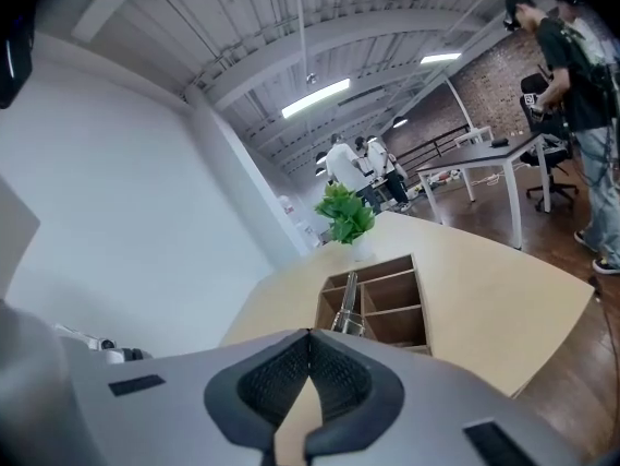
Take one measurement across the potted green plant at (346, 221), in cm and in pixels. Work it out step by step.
True span ≈ 13.0 cm
Endpoints: (332, 236), (362, 206)
Span in the image = √((362 - 332)² + (236 - 206)²) = 42 px
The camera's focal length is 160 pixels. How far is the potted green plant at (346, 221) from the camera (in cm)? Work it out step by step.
Distance = focal length · true span / span in the image = 160 · 13.0 / 42 = 49.5 cm
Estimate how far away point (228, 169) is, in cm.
119.7
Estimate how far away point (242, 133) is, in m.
1.98
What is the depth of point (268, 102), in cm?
165.3
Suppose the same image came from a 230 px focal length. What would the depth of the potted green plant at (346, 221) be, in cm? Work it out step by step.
Distance = focal length · true span / span in the image = 230 · 13.0 / 42 = 71.2 cm
